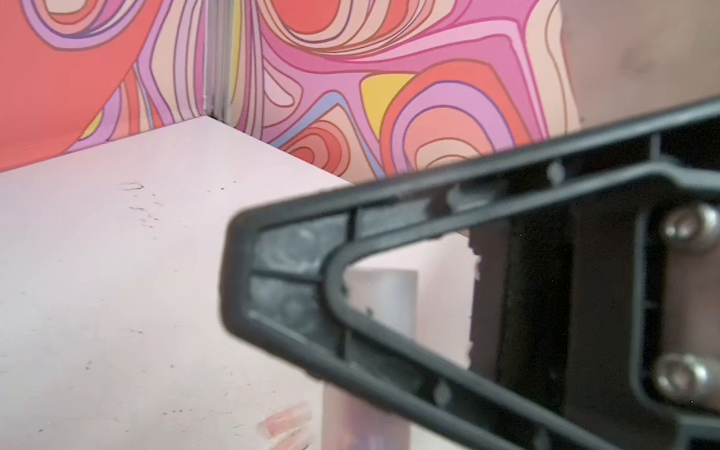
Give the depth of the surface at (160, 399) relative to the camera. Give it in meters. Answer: 0.309
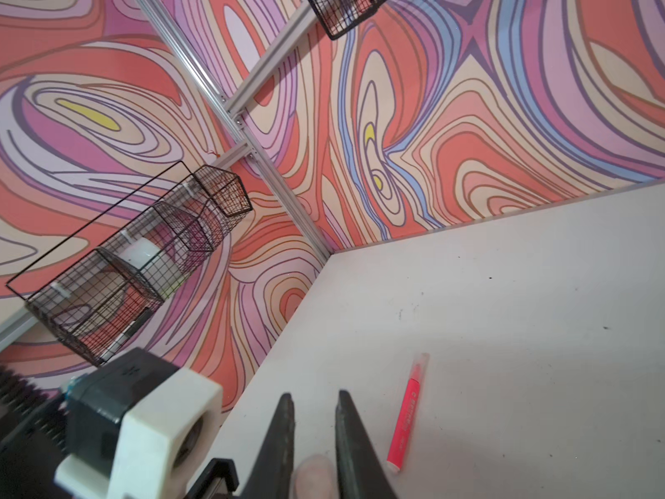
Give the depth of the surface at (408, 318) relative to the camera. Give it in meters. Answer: 0.474
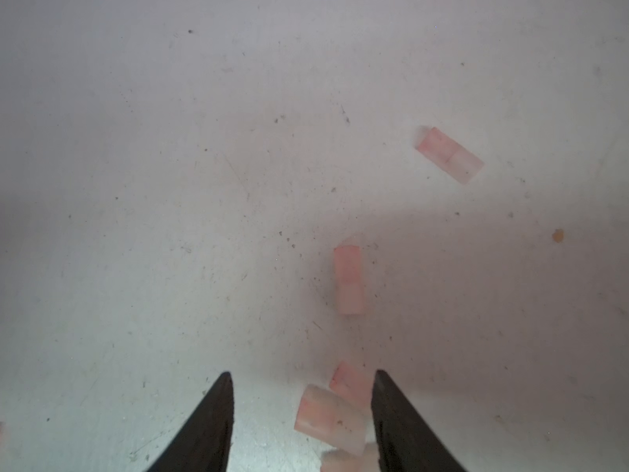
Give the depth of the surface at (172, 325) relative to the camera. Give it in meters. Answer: 0.164
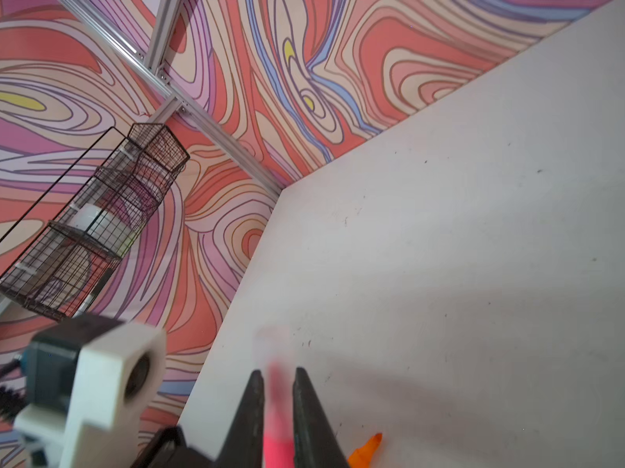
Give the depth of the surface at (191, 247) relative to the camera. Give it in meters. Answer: 0.635
